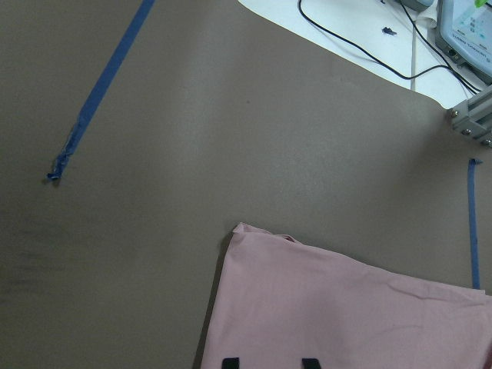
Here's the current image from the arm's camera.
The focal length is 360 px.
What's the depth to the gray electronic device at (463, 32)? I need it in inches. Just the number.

27

